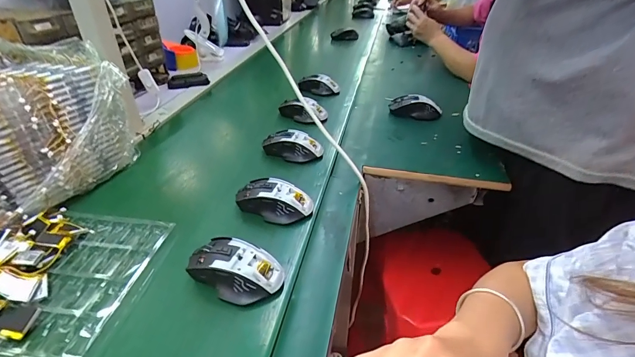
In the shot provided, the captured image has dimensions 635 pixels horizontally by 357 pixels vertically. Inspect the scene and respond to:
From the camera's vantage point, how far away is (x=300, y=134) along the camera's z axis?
65.9 cm

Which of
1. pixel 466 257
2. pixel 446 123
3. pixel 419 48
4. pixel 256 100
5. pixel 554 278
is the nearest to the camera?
pixel 554 278

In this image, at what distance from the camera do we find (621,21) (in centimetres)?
42.3

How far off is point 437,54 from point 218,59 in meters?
0.719

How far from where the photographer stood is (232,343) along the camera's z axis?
0.391 m

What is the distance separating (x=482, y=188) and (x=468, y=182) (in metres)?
0.028

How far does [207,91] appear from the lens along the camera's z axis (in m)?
0.988

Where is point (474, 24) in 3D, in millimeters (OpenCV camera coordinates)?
(530, -520, 1172)

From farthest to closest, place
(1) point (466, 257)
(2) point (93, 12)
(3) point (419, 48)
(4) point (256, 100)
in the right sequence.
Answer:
(3) point (419, 48) → (4) point (256, 100) → (1) point (466, 257) → (2) point (93, 12)

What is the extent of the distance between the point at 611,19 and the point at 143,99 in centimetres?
89.5

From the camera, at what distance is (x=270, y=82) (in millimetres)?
902

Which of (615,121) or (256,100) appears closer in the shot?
(615,121)

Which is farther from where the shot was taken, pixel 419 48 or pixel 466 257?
pixel 419 48

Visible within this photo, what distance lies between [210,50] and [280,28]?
46.3 cm

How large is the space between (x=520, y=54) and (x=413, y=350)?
48.6 centimetres

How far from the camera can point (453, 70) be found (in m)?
1.013

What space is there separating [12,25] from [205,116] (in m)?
0.512

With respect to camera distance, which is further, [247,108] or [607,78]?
[247,108]

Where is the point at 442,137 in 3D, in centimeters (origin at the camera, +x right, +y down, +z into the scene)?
(26.0, -8.6, 72.4)

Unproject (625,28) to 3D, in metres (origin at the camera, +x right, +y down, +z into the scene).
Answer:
(0.374, -0.183, 0.423)

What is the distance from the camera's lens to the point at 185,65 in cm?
112.7

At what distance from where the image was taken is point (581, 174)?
500 millimetres

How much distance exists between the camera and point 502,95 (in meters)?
0.548
